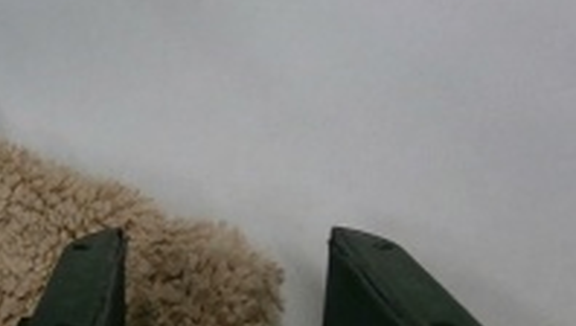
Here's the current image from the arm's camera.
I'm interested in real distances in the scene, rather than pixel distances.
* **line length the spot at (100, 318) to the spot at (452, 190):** 8.3 cm
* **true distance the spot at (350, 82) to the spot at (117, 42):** 6.2 cm
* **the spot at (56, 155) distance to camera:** 14.6 cm
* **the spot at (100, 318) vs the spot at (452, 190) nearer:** The spot at (100, 318)
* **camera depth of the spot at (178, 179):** 13.9 cm
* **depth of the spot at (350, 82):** 15.0 cm
